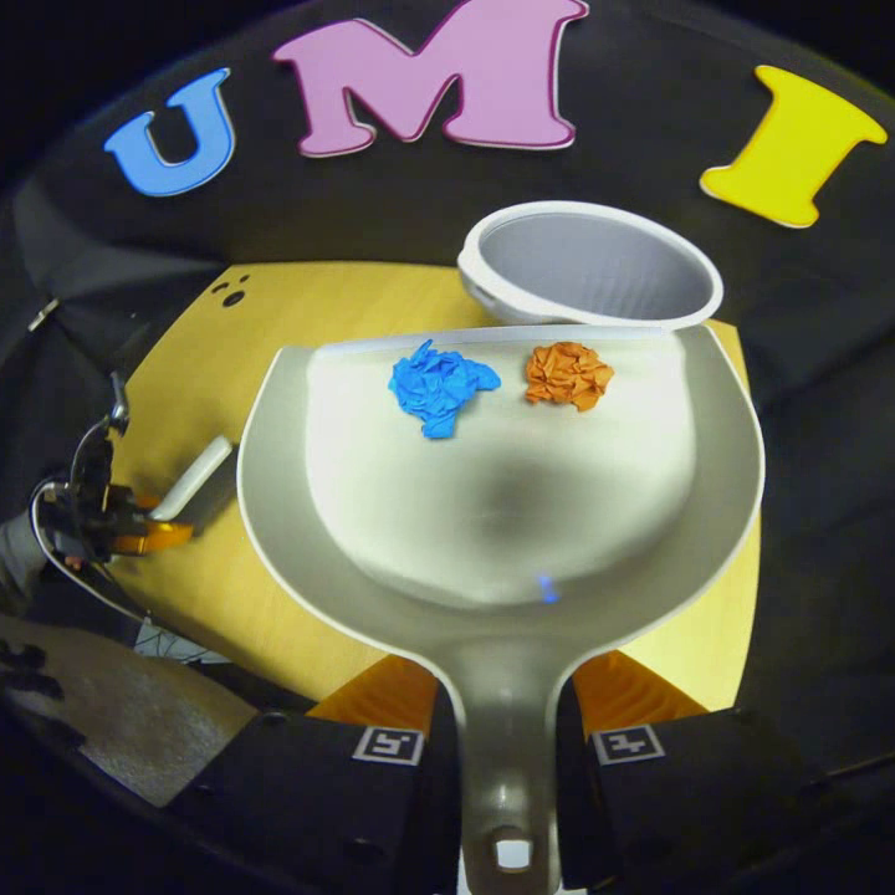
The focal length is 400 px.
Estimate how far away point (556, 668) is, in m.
0.10
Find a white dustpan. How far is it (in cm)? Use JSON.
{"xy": [502, 535], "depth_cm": 16.2}
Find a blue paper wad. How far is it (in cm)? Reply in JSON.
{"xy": [439, 387], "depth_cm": 17.2}
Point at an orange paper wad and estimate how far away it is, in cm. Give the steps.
Pixel: (568, 376)
Edge pixels: (524, 367), (609, 381)
Apparent size = √((609 - 524)² + (381 - 367)²) = 86 px
Actual size ≈ 3.9 cm
Depth = focal length × actual size / apparent size = 400 × 3.9 / 86 = 18.1 cm
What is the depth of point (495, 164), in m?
0.24
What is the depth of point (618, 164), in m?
0.21
